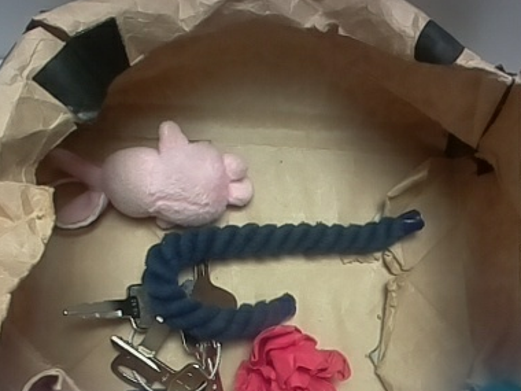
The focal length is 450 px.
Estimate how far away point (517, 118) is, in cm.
17.6
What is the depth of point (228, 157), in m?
0.24
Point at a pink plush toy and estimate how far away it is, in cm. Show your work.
Location: (181, 183)
Edge pixels: (84, 183), (246, 167)
Apparent span = sqrt((246 - 84)^2 + (183 - 167)^2) = 163 px
Real span: about 8.5 cm
Depth = focal length * real span / apparent span = 450 * 8.5 / 163 = 23.5 cm
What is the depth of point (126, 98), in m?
0.25
